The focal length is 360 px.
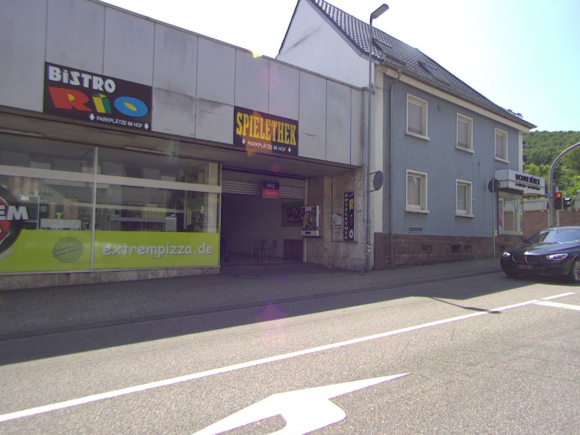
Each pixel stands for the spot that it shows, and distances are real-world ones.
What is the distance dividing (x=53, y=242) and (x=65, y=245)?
9.7 inches

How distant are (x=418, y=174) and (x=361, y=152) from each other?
338 cm

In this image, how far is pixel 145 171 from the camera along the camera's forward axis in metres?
12.7

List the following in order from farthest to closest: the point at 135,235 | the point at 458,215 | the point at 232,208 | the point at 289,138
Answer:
the point at 232,208 > the point at 458,215 > the point at 289,138 > the point at 135,235

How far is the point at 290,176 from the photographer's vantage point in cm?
1315

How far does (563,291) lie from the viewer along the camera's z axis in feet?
27.1

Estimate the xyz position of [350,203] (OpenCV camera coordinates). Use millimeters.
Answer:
(2006, -442, 11956)

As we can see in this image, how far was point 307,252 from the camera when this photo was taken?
43.3ft

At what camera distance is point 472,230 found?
629 inches

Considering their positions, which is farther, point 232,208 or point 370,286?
point 232,208

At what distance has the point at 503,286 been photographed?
9.11 meters

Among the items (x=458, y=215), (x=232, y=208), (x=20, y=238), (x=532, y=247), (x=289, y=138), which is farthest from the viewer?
(x=232, y=208)

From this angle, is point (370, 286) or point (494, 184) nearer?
point (370, 286)

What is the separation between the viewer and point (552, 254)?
10575mm

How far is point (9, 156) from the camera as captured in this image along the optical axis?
405 inches

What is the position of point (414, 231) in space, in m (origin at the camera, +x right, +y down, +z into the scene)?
(4.59, 0.51, 13.42)

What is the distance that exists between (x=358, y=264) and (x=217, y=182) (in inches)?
204

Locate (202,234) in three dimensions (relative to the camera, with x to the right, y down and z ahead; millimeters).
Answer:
(-2500, 475, 10120)

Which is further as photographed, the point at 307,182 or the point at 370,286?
the point at 307,182

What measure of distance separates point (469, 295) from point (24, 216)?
32.7 ft

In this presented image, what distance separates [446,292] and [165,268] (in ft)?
23.2

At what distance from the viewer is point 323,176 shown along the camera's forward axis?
12.8 m

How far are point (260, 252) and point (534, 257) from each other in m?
10.7
